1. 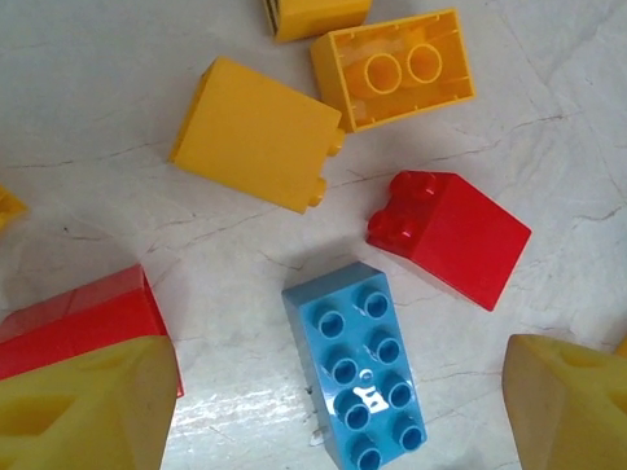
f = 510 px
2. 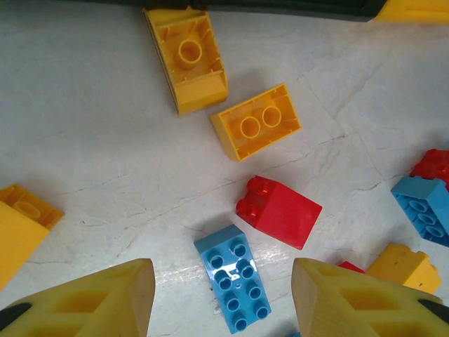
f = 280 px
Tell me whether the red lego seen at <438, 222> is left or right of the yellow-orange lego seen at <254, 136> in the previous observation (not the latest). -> right
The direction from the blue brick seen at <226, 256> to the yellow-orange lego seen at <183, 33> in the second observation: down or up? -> up
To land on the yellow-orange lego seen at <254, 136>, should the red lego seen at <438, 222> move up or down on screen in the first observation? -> up
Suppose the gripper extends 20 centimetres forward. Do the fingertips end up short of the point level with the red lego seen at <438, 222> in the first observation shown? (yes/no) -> No.
